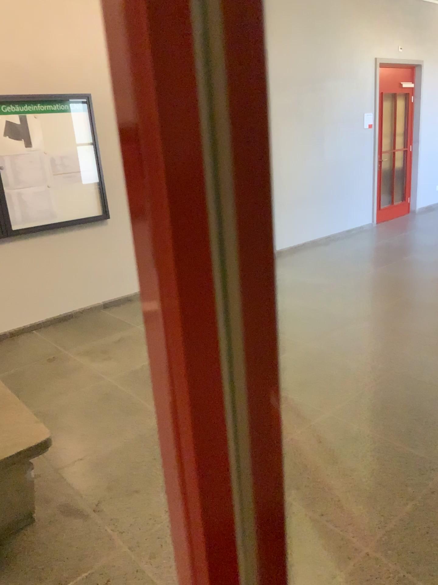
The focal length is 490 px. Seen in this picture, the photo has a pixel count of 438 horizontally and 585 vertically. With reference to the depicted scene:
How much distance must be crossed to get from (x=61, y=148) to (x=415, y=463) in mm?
3736

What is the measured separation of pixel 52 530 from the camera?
2.08 m

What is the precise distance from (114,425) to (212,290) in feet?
9.10

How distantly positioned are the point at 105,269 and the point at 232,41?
474 cm

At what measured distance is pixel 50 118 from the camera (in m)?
4.24

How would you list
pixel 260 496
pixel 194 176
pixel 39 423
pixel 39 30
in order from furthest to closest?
pixel 39 30, pixel 39 423, pixel 260 496, pixel 194 176

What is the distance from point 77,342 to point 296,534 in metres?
2.69

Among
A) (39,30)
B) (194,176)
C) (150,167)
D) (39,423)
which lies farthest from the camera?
(39,30)

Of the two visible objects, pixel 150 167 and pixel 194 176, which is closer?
pixel 194 176

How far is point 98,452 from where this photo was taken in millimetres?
2578

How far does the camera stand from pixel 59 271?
14.8ft

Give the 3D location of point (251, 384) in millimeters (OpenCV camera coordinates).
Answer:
(18, 54, 267)

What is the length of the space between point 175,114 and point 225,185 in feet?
0.13

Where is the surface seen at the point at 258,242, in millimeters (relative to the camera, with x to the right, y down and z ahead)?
(19, -21, 231)

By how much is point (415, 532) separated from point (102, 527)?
1272mm

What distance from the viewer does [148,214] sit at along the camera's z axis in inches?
12.9

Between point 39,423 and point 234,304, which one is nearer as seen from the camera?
point 234,304

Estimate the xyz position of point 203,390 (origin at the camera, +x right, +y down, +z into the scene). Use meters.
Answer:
(-0.01, 0.06, 0.26)

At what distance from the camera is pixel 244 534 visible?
1.02ft

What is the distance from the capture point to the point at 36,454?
78.8 inches

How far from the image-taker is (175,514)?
1.30 feet

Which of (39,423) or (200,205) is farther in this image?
(39,423)

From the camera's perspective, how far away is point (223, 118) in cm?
23
